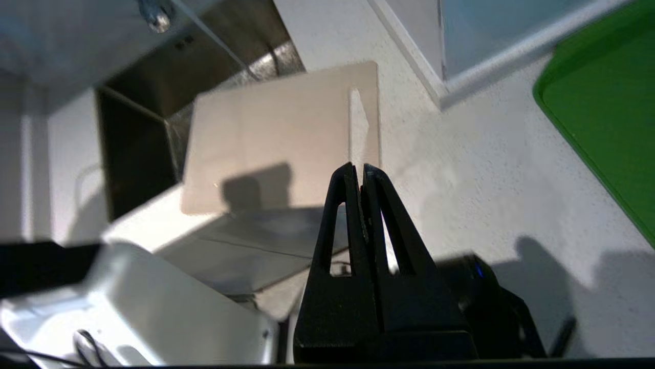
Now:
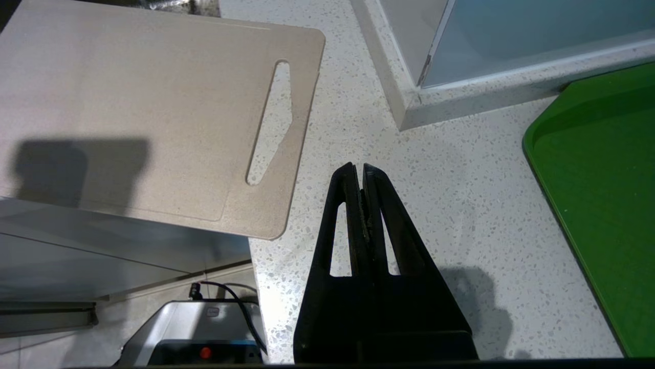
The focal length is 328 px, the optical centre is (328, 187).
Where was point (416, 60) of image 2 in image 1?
[436, 65]
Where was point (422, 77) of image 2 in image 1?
[444, 75]
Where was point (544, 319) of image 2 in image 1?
[568, 211]
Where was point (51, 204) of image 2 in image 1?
[248, 210]
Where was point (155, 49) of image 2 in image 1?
[274, 106]
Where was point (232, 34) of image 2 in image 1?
[317, 81]
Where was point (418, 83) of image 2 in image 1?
[443, 79]
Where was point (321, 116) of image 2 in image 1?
[387, 117]
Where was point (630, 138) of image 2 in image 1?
[625, 65]
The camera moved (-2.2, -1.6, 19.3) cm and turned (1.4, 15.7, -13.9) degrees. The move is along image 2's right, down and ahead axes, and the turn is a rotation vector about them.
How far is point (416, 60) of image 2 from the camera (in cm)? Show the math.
Same point in image 1: (436, 65)
Lens distortion: small
Corrected for the turn = (436, 65) rotated by (-1.4, -15.7, 13.9) degrees = (366, 98)
Disparity in x = 366 - 416 = -50 px
Pixels from centre = 366 - 328 = 38 px
Depth = (focal length * move right - pixels from centre * move ahead) / disparity = (328 * (-2.2) - 38 * 19.3) / (-50) = (-721.6 - 733.4) / (-50) = -1455 / (-50) = 29.1 cm
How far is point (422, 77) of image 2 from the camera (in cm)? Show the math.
Same point in image 1: (444, 75)
Lens distortion: small
Corrected for the turn = (444, 75) rotated by (-1.4, -15.7, 13.9) degrees = (370, 109)
Disparity in x = 370 - 422 = -52 px
Pixels from centre = 370 - 328 = 42 px
Depth = (focal length * move right - pixels from centre * move ahead) / disparity = (328 * (-2.2) - 42 * 19.3) / (-52) = (-721.6 - 810.6) / (-52) = -1532.2 / (-52) = 29.5 cm
